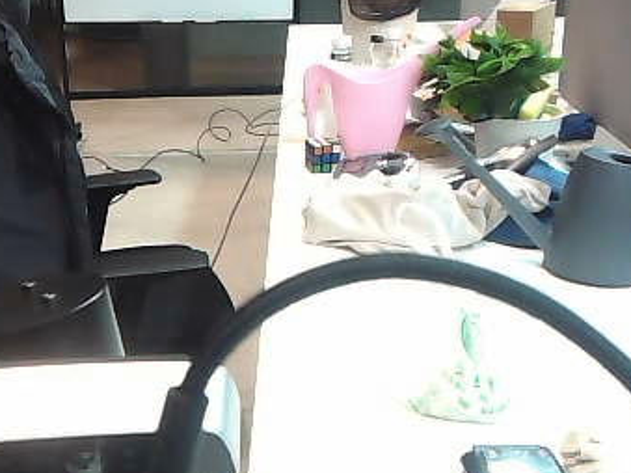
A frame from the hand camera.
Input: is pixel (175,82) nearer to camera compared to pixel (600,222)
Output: no
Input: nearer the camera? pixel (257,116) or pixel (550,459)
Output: pixel (550,459)
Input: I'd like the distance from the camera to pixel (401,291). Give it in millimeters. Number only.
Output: 1188
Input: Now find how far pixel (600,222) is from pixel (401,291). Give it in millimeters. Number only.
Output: 285
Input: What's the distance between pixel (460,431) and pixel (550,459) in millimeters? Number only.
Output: 99
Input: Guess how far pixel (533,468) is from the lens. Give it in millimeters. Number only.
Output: 803
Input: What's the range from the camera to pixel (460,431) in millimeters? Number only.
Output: 888
